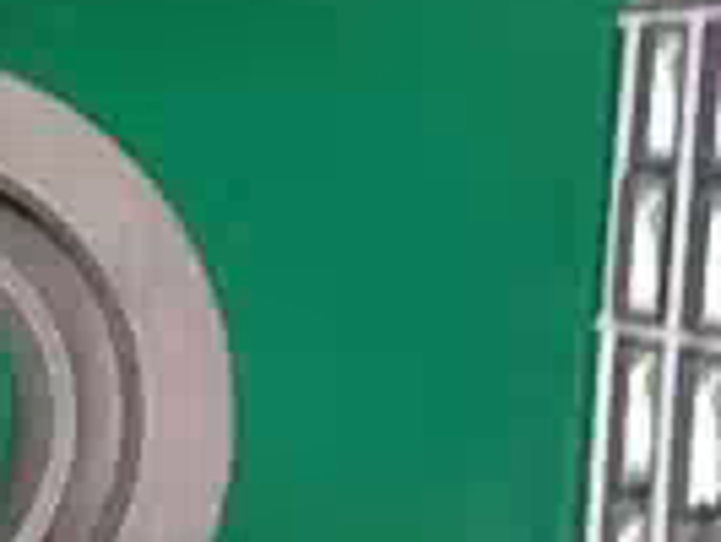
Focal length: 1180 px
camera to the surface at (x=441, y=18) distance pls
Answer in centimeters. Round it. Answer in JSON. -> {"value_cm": 54}
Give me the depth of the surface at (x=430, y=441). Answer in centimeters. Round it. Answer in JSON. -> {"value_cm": 56}
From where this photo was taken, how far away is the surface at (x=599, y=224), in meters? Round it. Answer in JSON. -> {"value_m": 0.61}
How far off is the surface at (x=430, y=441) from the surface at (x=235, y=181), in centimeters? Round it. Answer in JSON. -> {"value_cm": 16}
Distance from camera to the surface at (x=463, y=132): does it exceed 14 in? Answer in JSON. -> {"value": true}
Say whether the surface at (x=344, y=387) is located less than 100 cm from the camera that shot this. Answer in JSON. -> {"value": true}
